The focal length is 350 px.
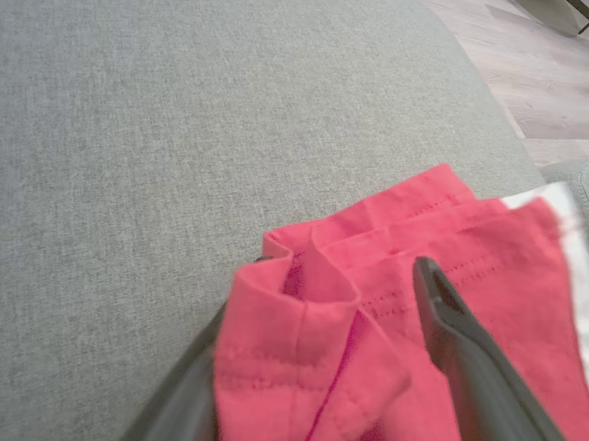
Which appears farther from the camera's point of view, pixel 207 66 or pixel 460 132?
pixel 460 132

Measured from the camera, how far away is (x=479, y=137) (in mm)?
274

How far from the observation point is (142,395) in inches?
4.93

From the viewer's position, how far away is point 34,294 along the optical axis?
135mm

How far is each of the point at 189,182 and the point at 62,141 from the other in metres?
0.056

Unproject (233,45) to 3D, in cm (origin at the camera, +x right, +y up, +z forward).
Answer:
(-3.7, 10.8, 22.5)

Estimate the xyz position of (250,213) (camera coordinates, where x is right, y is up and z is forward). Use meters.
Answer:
(-0.021, 0.003, 0.169)

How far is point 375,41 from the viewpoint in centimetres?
28.8

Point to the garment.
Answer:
(311,350)

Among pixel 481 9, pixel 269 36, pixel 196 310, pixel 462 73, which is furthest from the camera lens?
pixel 481 9

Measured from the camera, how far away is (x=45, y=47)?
0.190 m

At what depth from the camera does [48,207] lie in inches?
5.97

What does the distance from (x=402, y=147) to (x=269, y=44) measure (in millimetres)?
111

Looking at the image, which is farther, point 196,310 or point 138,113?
point 138,113

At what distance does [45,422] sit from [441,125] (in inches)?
10.88

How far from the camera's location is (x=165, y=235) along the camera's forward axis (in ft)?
0.508

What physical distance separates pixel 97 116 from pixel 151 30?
0.232 ft

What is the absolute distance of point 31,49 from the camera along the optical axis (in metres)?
0.188
